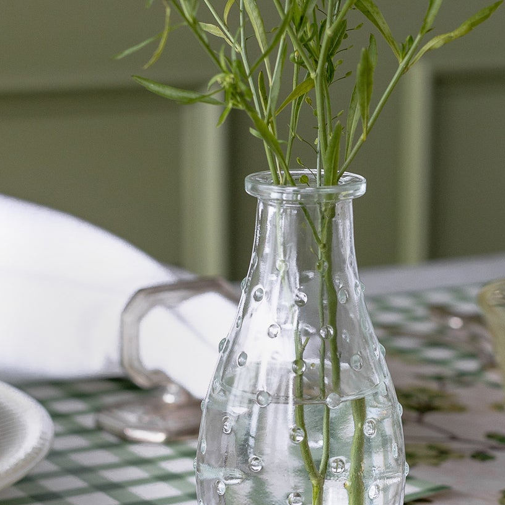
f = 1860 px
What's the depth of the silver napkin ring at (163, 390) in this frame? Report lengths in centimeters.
About 82.8cm

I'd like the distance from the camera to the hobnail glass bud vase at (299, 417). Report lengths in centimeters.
About 57.7cm

